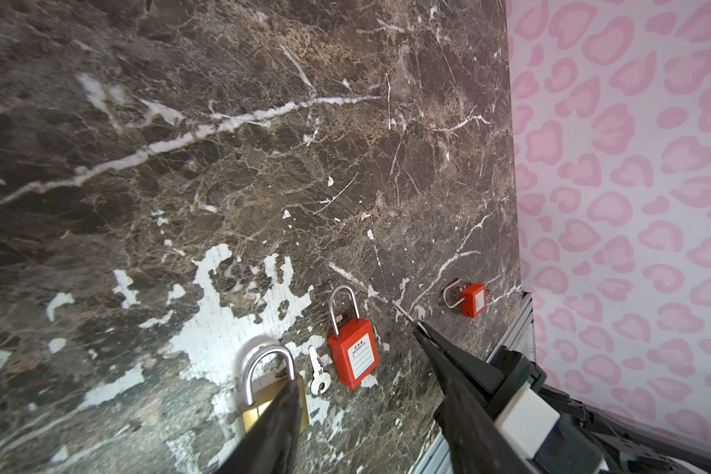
If the gripper's shell got scuffed by the red padlock at pixel (474,293), which side, right or left in the camera's view, would the scuff most likely be on? Right.
In the camera image, the red padlock at pixel (474,293) is present on which side of the silver shackle at pixel (342,287): left or right? Right.
Should the photographer's focus distance for the red padlock at pixel (474,293) be set nearer or farther compared with that for the small silver key at pixel (321,382)? Farther.
With y measured downward from the top of the image, whose center has the lower y number, the silver shackle at pixel (342,287) or the small silver key at pixel (321,382)? The silver shackle.
